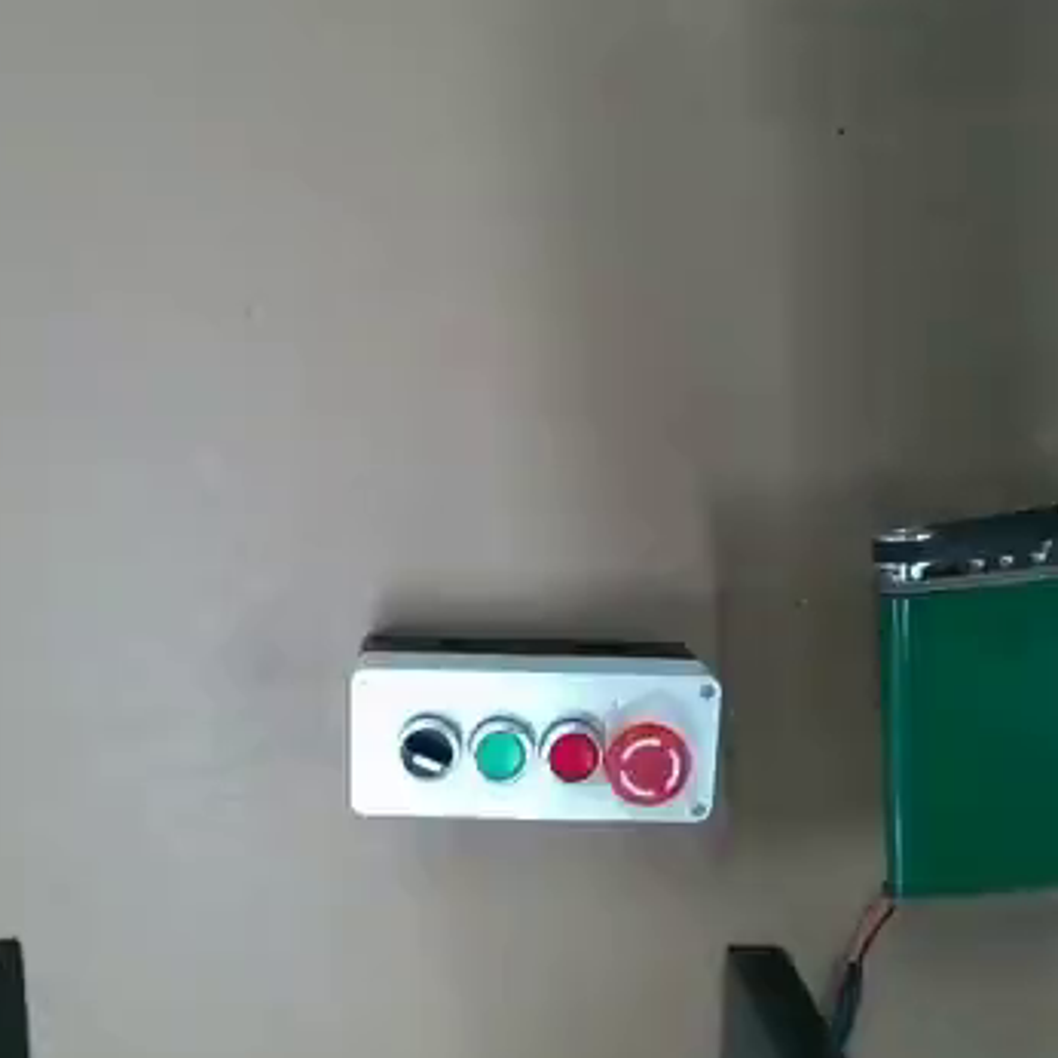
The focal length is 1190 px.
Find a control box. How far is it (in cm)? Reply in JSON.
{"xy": [472, 729], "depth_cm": 54.6}
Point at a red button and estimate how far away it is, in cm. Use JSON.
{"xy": [646, 762], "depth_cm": 53.0}
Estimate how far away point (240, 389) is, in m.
0.584
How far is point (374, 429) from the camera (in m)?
0.589
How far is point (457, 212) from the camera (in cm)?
57.1
